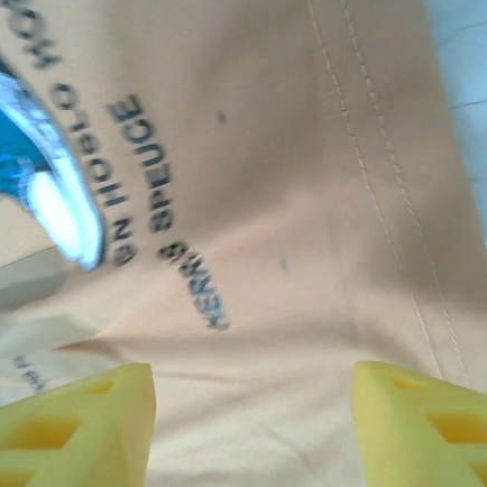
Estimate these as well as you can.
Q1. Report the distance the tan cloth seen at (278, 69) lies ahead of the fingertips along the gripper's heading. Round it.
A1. 3 centimeters ahead.

